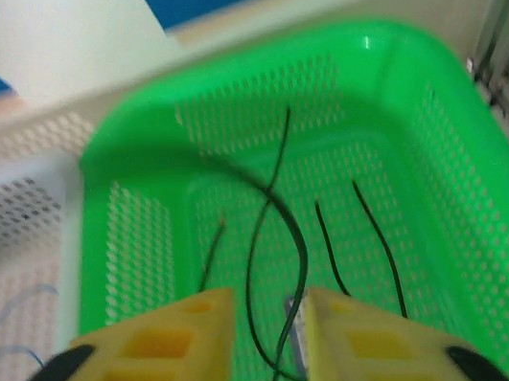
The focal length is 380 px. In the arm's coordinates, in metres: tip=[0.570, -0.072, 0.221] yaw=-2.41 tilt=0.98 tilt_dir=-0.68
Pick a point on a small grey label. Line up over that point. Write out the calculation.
Small grey label: pixel (292, 325)
Spot straight below the gripper: (332, 350)
Gap right in the picture ≈ -0.028 m
Gap up in the picture ≈ 0.017 m
Picture right, in the arm's axes = (cos(yaw), sin(yaw)) = (cos(-2.41), sin(-2.41)) = (-0.744, -0.668)
Picture up, in the arm's axes = (-sin(yaw), cos(yaw)) = (0.668, -0.744)
Move = gap right · picture right + gap up · picture up = -0.028 · (-0.744, -0.668) + 0.017 · (0.668, -0.744) = (0.032, 0.006) m
Goal = tip + move = (0.570, -0.072) + (0.032, 0.006) = (0.602, -0.066) m
Length of the move = √(0.032² + 0.006²) = 0.033 m
Lined up before the move (within 0.02 m)? 0.033 ≥ 0.02, so no
